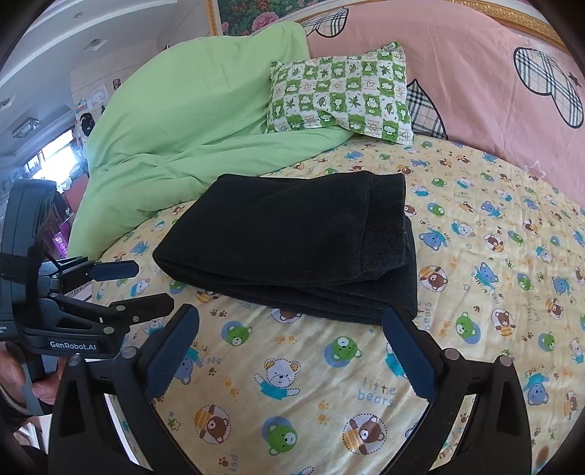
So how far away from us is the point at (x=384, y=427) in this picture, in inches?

4.0 inches

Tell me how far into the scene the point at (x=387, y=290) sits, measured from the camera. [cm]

15.7 centimetres

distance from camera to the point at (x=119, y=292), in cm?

24.1 centimetres

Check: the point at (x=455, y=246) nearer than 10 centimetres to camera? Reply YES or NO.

NO

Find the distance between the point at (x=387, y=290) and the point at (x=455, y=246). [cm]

12.8 centimetres

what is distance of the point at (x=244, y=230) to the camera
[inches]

8.0 inches

